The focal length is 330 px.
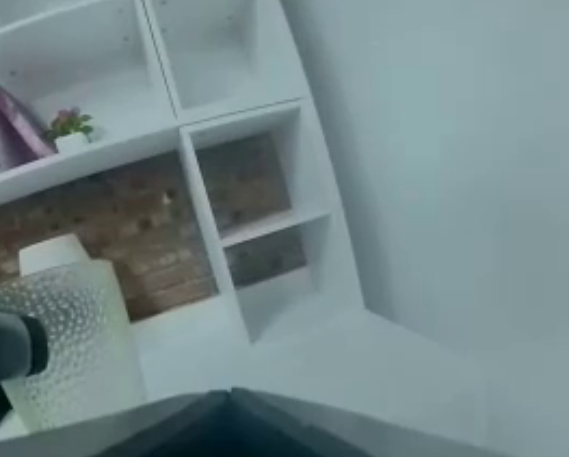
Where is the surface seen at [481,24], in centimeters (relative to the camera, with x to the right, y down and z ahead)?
(32.1, -31.7, 44.4)

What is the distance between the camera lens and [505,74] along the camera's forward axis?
17.53 inches

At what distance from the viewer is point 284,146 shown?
2.750ft

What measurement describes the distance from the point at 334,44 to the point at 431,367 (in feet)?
2.512

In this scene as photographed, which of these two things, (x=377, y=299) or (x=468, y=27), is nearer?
(x=468, y=27)

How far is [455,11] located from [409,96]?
0.191 meters

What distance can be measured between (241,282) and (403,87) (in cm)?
68.2

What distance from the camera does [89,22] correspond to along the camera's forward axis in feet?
1.916

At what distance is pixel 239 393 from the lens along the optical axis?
0.317 ft

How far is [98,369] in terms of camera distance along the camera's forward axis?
0.118 m

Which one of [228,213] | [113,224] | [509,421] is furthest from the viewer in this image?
[228,213]

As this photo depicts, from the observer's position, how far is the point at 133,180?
0.855 m

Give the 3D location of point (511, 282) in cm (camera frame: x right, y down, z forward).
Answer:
(41.1, 9.5, 54.1)

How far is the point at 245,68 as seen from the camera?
879mm

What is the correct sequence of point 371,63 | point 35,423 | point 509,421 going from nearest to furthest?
point 35,423 < point 509,421 < point 371,63

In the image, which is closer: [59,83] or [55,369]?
[55,369]

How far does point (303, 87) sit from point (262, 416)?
709 millimetres

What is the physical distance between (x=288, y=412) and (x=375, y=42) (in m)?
0.767

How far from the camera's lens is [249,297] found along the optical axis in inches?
34.79

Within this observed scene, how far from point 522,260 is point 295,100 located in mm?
534

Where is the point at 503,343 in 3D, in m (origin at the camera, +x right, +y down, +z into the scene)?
(0.433, 0.219, 0.578)

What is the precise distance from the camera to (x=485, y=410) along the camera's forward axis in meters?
0.422

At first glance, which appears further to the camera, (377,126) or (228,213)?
(228,213)
